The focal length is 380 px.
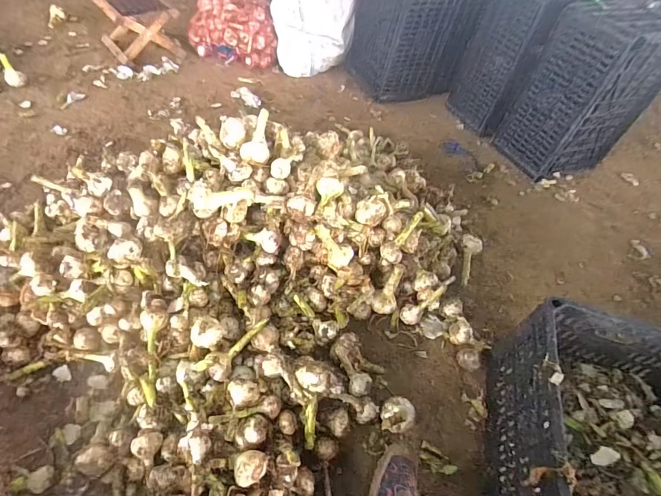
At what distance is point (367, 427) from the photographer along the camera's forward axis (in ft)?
2.36

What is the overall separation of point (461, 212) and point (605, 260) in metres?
0.46

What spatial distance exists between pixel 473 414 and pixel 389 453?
0.767ft

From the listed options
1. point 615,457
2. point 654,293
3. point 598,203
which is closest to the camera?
point 615,457

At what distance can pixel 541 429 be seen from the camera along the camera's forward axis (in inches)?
23.70

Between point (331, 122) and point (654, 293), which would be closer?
point (654, 293)

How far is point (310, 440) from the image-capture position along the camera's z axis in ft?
2.10

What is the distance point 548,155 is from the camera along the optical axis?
49.44 inches

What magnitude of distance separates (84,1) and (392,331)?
2.25 metres

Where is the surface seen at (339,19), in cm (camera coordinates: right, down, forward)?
(2.3, -85.6, 149.7)

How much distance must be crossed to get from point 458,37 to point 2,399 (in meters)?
1.68

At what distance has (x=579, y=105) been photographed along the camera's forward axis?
3.861 ft

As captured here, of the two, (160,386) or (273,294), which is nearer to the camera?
(160,386)

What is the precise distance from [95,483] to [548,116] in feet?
4.86

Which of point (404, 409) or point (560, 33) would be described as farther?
point (560, 33)

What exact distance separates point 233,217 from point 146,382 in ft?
1.17

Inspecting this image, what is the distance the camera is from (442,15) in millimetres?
1415

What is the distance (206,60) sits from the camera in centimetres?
162.4

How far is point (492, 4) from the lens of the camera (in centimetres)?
132.9

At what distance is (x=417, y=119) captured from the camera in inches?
60.07

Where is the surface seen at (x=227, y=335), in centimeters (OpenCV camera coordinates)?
(-21.6, 18.3, 75.1)

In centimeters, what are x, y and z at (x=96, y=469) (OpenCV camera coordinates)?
(-38.6, 36.6, 55.9)

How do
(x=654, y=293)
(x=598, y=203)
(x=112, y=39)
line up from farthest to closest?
(x=112, y=39), (x=598, y=203), (x=654, y=293)
